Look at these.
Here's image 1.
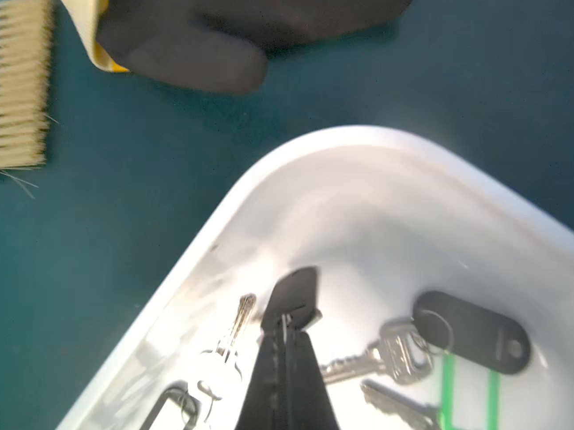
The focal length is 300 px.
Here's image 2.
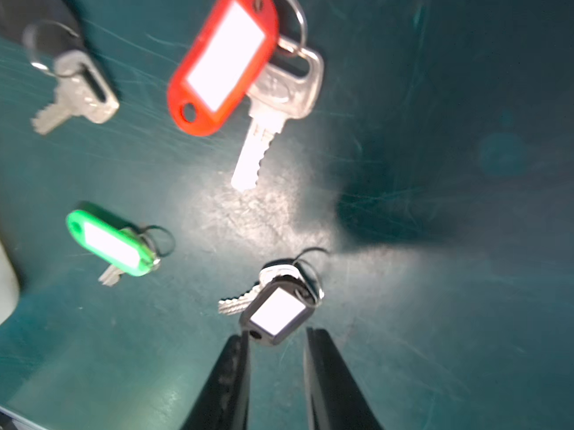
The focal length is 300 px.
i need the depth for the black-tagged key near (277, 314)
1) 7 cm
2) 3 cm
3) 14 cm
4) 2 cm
3) 14 cm
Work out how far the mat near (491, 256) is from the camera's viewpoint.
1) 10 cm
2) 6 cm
1) 10 cm
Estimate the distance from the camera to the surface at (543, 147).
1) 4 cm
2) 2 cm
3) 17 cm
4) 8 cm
4) 8 cm
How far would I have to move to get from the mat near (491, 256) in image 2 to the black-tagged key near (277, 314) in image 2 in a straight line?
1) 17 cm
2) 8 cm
2) 8 cm
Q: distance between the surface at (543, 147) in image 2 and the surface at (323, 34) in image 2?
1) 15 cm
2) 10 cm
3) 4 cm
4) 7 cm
4) 7 cm
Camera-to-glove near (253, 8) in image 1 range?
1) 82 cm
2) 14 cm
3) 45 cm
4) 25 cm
2) 14 cm
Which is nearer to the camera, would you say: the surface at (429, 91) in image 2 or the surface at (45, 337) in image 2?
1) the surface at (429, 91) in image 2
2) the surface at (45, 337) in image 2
1) the surface at (429, 91) in image 2
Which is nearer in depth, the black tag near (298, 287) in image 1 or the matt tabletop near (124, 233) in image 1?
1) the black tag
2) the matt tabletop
1) the black tag
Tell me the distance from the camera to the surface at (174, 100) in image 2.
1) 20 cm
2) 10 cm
2) 10 cm
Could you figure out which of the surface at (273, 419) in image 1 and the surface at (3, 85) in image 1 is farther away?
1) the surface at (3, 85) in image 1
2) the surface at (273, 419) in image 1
1) the surface at (3, 85) in image 1
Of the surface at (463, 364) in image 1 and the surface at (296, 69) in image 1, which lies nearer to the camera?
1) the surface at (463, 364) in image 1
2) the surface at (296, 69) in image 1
1) the surface at (463, 364) in image 1
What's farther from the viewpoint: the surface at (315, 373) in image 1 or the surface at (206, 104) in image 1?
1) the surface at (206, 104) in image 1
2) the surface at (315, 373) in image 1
1) the surface at (206, 104) in image 1
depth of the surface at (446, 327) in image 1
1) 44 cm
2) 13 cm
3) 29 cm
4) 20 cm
2) 13 cm
